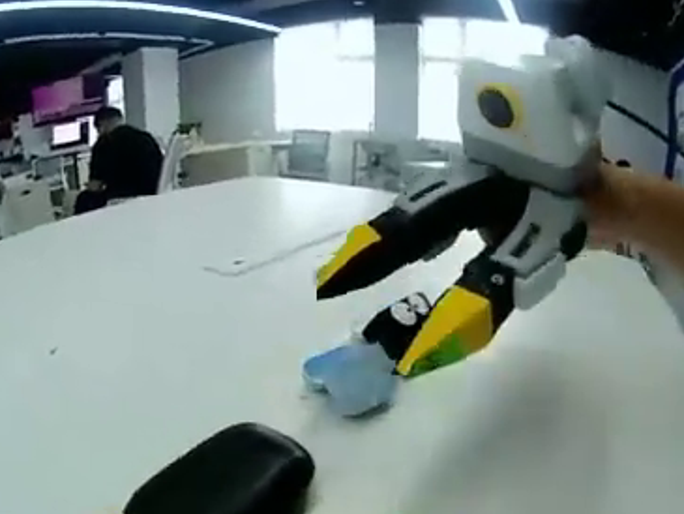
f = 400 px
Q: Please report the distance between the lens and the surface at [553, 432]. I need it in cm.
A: 22.3
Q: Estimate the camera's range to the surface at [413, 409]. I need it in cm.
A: 23.9
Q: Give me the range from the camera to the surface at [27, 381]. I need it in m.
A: 0.216
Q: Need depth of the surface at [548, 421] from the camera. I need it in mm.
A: 233
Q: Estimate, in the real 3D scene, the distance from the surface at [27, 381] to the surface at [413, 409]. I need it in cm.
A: 28.4
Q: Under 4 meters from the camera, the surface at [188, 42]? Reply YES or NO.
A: NO
